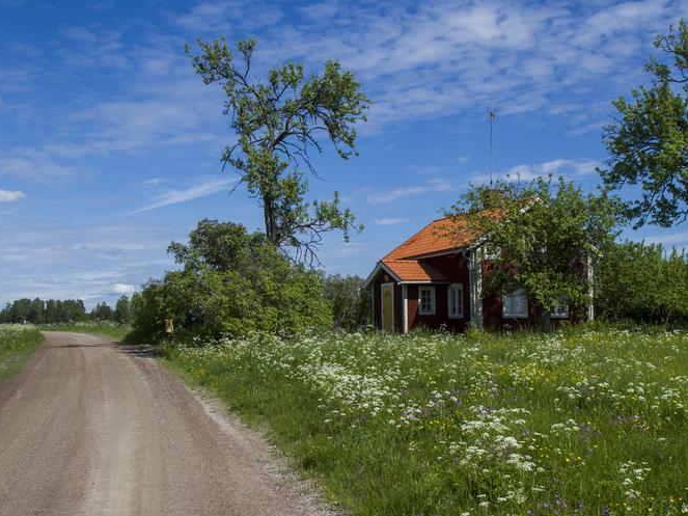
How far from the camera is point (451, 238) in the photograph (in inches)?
1184

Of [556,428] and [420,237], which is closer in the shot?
[556,428]

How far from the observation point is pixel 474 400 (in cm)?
919

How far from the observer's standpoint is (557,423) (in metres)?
7.47

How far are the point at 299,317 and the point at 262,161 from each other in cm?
959

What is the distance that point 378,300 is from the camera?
34869 millimetres

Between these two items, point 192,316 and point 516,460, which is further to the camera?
point 192,316

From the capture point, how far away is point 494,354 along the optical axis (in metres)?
14.8

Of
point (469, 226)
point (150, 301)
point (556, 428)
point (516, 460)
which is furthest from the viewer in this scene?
point (150, 301)

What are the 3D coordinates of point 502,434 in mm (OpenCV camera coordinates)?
(1825, 2027, 7084)

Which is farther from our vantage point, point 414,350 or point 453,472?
point 414,350

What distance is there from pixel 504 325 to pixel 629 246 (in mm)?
7005

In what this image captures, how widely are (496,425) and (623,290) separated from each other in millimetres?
24445

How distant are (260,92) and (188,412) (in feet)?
81.0

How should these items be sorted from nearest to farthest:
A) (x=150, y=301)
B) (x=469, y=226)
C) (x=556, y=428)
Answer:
(x=556, y=428)
(x=469, y=226)
(x=150, y=301)

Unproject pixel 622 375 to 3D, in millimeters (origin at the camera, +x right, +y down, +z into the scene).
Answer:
(4853, 2056, 10531)

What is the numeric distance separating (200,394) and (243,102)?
72.6ft

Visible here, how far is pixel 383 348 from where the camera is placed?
1631cm

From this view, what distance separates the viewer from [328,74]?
3348cm

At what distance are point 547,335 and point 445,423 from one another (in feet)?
44.8

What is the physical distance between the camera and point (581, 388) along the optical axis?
30.9 feet

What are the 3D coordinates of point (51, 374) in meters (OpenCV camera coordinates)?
(-8.37, 3.35, 19.33)

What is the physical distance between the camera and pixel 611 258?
27.3m
